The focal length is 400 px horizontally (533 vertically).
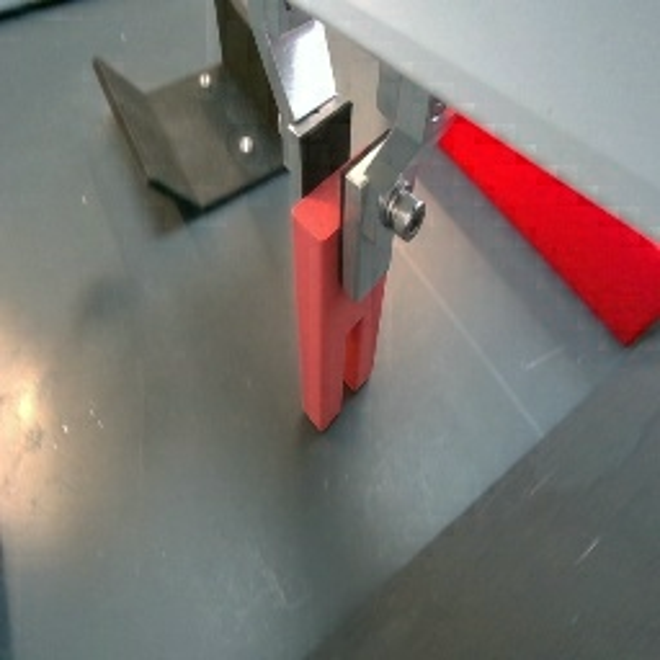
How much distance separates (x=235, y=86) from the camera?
0.331m

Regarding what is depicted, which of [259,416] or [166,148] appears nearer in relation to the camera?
[259,416]

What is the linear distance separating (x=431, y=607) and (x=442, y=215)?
0.632ft

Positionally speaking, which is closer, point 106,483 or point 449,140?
point 106,483

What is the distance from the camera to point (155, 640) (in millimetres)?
168

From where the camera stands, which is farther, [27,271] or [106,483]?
[27,271]

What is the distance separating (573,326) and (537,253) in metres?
0.045

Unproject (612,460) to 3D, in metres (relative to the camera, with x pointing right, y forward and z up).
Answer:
(0.123, 0.169, -0.042)

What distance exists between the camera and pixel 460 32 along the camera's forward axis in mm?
66

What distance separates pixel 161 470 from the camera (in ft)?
0.654

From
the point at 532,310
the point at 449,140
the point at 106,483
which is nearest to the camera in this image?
the point at 106,483

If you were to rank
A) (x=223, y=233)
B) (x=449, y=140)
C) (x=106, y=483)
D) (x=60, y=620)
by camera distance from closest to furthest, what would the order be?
1. (x=60, y=620)
2. (x=106, y=483)
3. (x=223, y=233)
4. (x=449, y=140)

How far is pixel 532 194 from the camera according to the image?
0.254m

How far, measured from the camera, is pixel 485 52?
6.4cm

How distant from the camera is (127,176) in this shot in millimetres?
293

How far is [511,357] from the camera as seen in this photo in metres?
0.230

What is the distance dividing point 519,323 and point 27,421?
0.278 m

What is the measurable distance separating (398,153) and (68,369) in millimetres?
205

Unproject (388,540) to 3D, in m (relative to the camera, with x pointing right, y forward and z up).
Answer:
(0.030, 0.186, -0.073)

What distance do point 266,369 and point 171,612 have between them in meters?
0.098

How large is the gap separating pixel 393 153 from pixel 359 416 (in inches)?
4.92

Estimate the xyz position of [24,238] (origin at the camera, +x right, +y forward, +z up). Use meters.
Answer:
(-0.199, 0.266, 0.046)

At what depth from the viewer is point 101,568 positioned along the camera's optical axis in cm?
18.0
